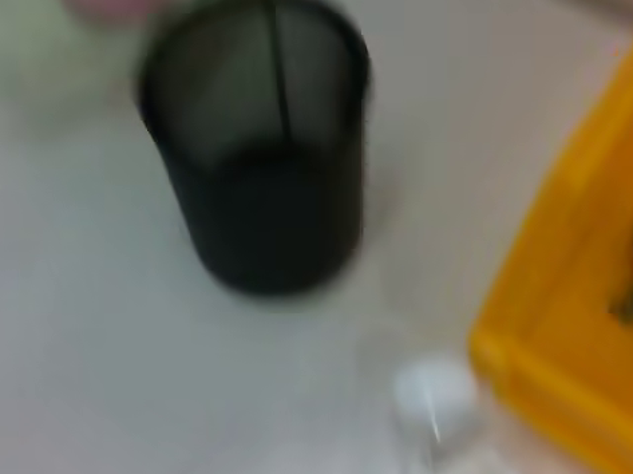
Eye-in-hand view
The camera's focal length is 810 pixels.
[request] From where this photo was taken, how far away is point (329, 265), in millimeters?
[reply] About 345 millimeters.
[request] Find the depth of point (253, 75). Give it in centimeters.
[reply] About 34.0 centimeters.
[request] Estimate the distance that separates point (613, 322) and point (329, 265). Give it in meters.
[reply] About 0.117 meters.
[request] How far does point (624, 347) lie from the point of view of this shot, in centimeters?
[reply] About 33.4 centimeters.
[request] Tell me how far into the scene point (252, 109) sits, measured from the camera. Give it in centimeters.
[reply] About 35.9 centimeters.
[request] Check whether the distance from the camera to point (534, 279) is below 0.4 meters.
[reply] Yes.
